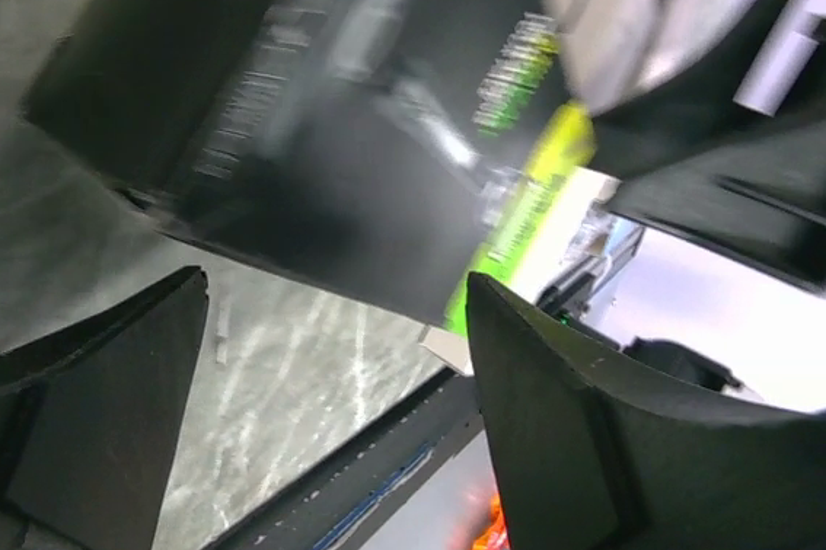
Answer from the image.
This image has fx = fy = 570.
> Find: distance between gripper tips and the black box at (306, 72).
Something like 2.6 inches.
